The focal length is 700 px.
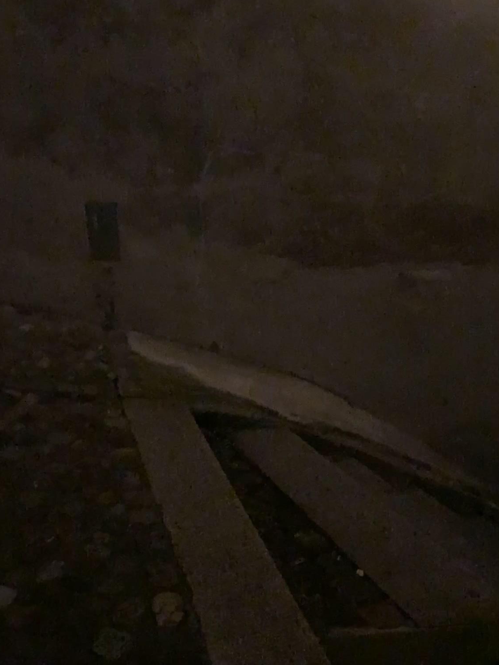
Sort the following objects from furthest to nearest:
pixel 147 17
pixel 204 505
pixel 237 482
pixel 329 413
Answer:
pixel 329 413 → pixel 147 17 → pixel 237 482 → pixel 204 505

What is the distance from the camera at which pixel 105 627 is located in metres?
1.71

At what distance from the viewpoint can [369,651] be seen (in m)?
1.86

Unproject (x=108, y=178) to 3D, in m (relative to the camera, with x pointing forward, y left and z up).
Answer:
(3.52, 0.71, 0.77)

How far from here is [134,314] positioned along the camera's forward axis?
12.3 ft

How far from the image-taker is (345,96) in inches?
128

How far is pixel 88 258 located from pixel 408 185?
1652 millimetres

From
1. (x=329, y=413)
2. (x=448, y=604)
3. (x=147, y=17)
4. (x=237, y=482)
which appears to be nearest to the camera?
(x=448, y=604)

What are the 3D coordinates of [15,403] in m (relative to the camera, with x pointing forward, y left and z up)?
(2.85, 0.96, -0.29)

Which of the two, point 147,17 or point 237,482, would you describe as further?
point 147,17

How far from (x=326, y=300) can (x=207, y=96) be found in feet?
3.78

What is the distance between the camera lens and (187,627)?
5.75 feet

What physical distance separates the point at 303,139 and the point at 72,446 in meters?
1.78

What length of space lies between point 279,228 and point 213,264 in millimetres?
390

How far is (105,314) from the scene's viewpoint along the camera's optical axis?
3.75 metres

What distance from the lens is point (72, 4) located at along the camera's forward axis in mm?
3254

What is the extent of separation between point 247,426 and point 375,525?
35.8 inches

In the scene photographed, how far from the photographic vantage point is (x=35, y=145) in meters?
3.49

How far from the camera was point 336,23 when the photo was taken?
3.15 m

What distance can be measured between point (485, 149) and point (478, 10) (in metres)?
0.58

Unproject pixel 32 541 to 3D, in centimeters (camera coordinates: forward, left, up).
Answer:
(202, 63, -61)

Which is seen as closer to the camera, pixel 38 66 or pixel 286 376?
pixel 38 66

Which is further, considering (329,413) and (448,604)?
(329,413)
